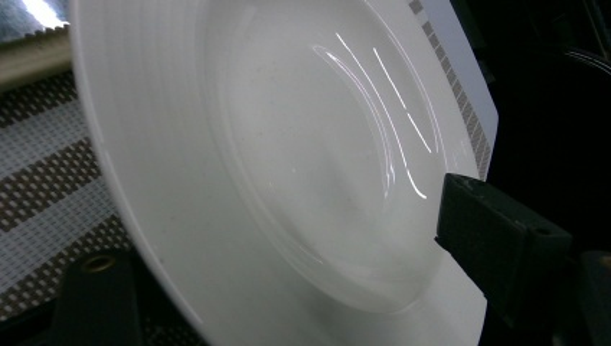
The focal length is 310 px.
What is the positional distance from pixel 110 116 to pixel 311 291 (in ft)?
0.217

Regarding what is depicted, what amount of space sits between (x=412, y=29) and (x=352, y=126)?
0.081m

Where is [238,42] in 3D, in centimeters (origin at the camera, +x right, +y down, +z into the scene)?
(-2.6, -5.2, 12.4)

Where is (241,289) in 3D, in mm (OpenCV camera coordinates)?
(-16, 29, 78)

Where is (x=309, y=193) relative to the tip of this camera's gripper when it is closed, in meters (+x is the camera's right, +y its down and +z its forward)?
(-0.007, 0.003, 0.022)

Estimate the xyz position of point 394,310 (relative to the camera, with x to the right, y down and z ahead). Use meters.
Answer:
(0.034, 0.052, 0.118)

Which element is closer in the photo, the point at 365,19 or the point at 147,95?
the point at 147,95

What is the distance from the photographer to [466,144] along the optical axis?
0.658ft

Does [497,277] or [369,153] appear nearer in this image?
[497,277]

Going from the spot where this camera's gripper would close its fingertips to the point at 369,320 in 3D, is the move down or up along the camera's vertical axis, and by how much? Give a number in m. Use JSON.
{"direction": "down", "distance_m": 0.044}

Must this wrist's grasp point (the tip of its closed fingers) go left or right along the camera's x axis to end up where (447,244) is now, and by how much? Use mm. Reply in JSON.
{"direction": "right", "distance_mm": 33}

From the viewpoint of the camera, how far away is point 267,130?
128 millimetres

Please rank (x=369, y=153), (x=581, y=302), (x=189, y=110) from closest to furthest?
(x=581, y=302) < (x=189, y=110) < (x=369, y=153)

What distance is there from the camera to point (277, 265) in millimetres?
91

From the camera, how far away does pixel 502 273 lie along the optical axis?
7.1 centimetres

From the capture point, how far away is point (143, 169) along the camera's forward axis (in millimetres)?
69

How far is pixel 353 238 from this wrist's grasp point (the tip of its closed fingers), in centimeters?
3.9

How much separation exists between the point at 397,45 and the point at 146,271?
0.176 meters

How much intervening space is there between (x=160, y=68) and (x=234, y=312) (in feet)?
0.207

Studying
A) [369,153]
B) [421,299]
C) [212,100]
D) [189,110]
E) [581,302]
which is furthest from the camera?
[369,153]

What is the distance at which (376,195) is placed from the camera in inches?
6.38

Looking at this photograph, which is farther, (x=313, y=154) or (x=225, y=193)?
(x=313, y=154)

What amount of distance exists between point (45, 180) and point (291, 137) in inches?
3.33

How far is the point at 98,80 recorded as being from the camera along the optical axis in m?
0.066

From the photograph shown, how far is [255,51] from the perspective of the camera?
132 mm

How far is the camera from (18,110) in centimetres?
8.2

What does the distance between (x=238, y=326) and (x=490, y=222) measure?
0.065 metres
